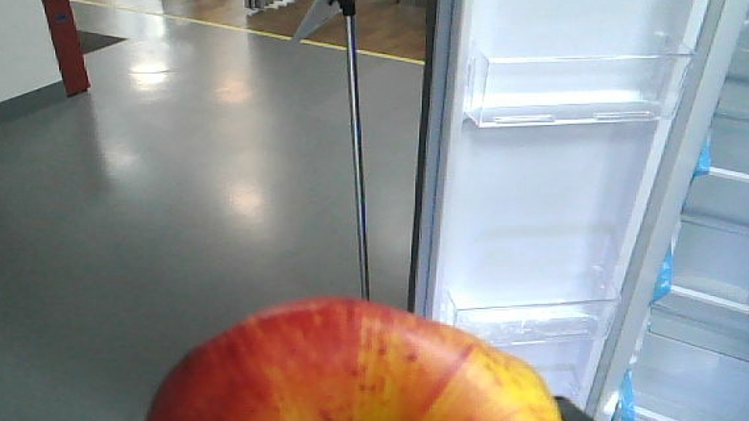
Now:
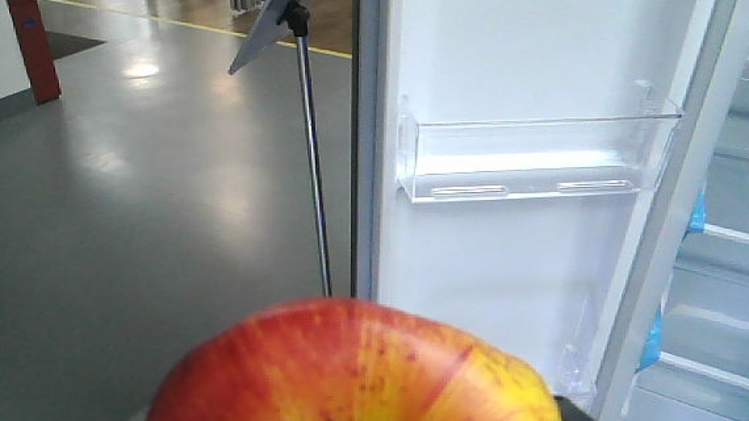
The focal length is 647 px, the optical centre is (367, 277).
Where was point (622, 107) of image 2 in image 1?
[645, 53]
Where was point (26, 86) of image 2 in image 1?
[58, 78]
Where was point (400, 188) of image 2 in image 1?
[466, 120]
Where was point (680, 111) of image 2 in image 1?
[692, 51]
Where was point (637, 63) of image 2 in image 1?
[658, 17]
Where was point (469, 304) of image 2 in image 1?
[515, 226]
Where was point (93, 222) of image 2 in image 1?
[130, 203]
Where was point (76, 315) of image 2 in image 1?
[123, 284]
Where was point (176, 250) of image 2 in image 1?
[210, 227]
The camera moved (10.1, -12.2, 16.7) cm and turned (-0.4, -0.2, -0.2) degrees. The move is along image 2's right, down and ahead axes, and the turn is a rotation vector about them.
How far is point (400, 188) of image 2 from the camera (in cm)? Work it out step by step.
Same point in image 1: (466, 120)
Lens distortion: small
Corrected for the turn = (466, 120) rotated by (0.4, 0.2, 0.2) degrees = (469, 115)
Parallax in y = 115 − 188 = -73 px
Pixels from centre = 115 − 277 = -162 px
Depth = (focal length × move down − pixels from centre × move ahead) / parallax = (647 × (-12.2) − (-162) × 16.7) / (-73) = (-7893.4 − (-2705.4)) / (-73) = -5188 / (-73) = 71.1 cm
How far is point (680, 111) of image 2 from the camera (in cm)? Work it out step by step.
Same point in image 1: (692, 51)
Lens distortion: small
Corrected for the turn = (692, 51) rotated by (0.4, 0.2, 0.2) degrees = (696, 47)
Parallax in y = 47 − 111 = -64 px
Pixels from centre = 47 − 277 = -230 px
Depth = (focal length × move down − pixels from centre × move ahead) / parallax = (647 × (-12.2) − (-230) × 16.7) / (-64) = (-7893.4 − (-3841)) / (-64) = -4052.4 / (-64) = 63.3 cm
